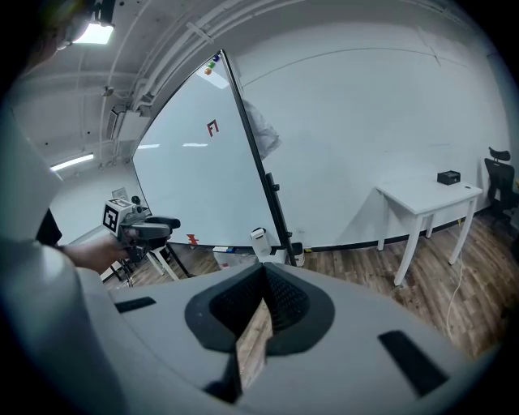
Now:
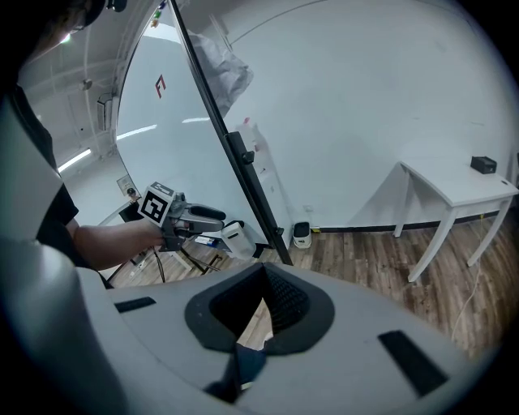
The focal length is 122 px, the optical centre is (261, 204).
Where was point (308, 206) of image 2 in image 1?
[300, 227]
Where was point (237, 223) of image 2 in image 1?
[261, 229]
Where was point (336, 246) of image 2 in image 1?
[327, 262]
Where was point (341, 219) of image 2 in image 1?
[330, 238]
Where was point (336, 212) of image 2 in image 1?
[324, 233]
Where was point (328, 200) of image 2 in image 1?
[318, 222]
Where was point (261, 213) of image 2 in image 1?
[279, 221]
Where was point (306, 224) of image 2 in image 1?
[300, 244]
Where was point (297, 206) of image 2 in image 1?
[291, 228]
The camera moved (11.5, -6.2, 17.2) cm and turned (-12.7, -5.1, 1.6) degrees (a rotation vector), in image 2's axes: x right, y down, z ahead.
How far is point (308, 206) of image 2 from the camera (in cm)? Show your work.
In image 1: (300, 227)
Lens distortion: small
Corrected for the turn = (300, 227) rotated by (12.7, 5.1, -1.6) degrees = (312, 199)
Shift in y = 199 − 206 = -7 px, too small to triangulate
Depth by eye ≈ 123.5 cm
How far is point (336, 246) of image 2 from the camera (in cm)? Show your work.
In image 1: (327, 262)
Lens distortion: too large to triangulate
Depth by eye ≈ 113.6 cm
